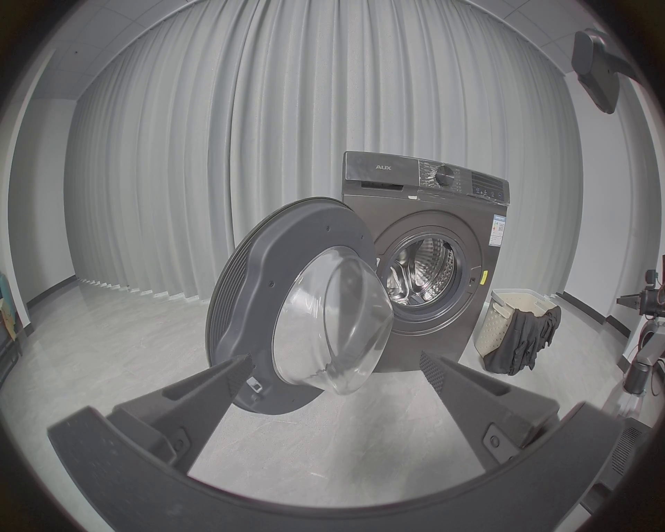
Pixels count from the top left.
Pixel (237, 265) is how far from the camera?
[a] 0.142 m
[b] 0.099 m
[c] 0.204 m
[d] 0.069 m
=> c
Pixel (197, 255) is how far from the camera?
[a] 1.063 m
[b] 2.091 m
=> a
Pixel (259, 119) is how far from the camera?
[a] 0.417 m
[b] 0.790 m
[c] 0.220 m
[d] 1.495 m
=> b
